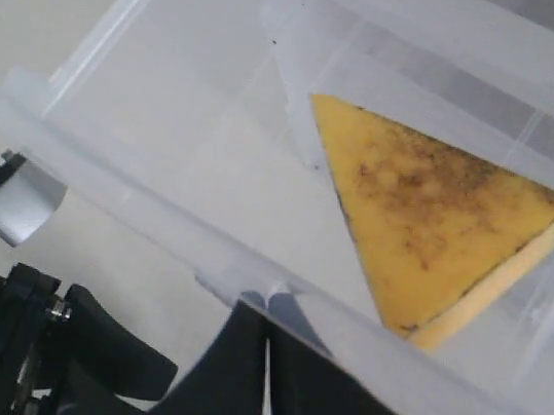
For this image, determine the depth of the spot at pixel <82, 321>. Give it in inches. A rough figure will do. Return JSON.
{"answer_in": 10}
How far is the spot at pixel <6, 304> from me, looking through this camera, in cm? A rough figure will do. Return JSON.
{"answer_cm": 23}
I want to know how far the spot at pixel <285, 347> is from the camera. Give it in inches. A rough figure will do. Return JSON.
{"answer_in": 4}
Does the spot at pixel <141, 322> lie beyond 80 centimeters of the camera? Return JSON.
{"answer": false}
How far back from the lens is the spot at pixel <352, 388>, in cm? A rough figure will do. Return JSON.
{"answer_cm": 8}
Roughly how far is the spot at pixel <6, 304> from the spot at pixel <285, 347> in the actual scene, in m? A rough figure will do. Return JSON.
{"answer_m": 0.19}
